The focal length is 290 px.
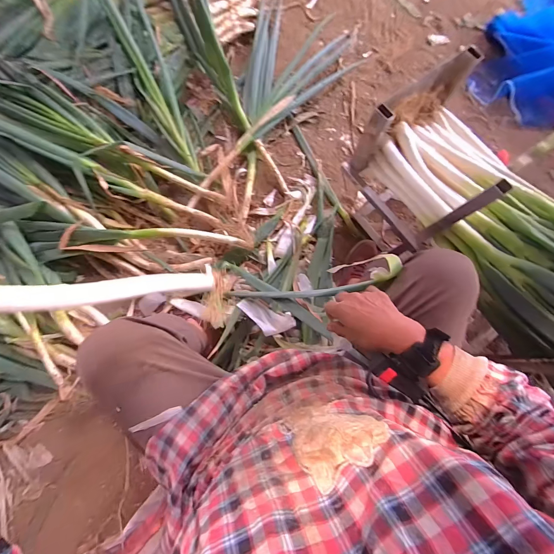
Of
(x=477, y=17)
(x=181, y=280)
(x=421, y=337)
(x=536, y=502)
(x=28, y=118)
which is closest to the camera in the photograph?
(x=536, y=502)

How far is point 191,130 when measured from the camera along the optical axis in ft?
2.85

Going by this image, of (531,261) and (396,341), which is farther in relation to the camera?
(531,261)

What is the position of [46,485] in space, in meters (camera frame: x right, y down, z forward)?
(-0.568, 0.512, 0.714)

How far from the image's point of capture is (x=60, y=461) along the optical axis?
73.1cm

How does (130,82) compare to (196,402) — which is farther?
(130,82)

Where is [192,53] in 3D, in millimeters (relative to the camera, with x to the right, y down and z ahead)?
(-253, -671, 873)

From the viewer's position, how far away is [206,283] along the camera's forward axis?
415 mm

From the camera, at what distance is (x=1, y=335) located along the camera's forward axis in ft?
2.30

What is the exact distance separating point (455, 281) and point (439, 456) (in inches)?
11.02

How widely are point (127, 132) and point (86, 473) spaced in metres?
0.93

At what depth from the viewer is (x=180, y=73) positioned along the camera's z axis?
87.5 centimetres

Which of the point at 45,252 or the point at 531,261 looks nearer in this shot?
the point at 531,261

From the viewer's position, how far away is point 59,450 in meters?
0.74

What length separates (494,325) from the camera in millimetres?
640

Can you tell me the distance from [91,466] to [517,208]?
3.761 ft

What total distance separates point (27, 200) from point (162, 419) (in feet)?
2.32

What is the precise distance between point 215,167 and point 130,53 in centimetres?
36.0

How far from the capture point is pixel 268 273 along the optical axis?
0.78m

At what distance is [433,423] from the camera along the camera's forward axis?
0.37m

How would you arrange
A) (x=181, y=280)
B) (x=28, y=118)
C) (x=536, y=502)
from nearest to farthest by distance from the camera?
(x=536, y=502) → (x=181, y=280) → (x=28, y=118)

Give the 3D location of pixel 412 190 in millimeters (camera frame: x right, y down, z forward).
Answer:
(304, -195, 652)

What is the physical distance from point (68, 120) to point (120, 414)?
0.80m
